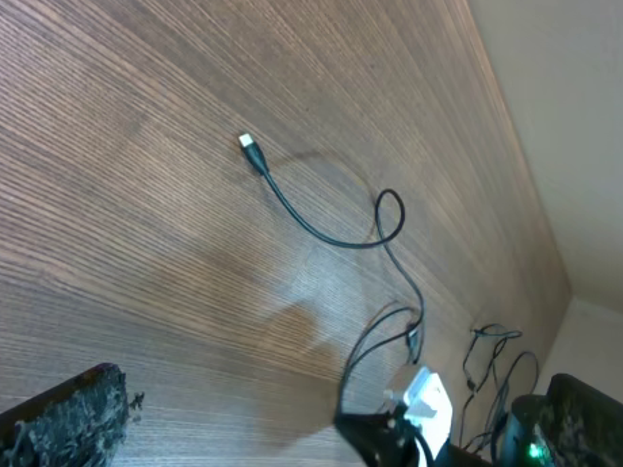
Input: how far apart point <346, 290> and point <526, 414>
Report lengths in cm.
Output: roughly 17.4 centimeters
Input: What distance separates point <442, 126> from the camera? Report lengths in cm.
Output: It's 43.8 centimeters away.
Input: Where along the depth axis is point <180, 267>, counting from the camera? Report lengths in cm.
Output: Around 27.7 centimeters.
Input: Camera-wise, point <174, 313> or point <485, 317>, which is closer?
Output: Should be point <174, 313>.
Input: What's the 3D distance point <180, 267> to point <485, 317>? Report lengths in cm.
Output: About 53.4 centimeters.
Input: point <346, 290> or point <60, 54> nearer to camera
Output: I'd say point <60, 54>.
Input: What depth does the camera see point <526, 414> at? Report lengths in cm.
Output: Somewhere near 30.3 centimeters.
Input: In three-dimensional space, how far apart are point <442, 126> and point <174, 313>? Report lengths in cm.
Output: Just about 31.2 centimeters.
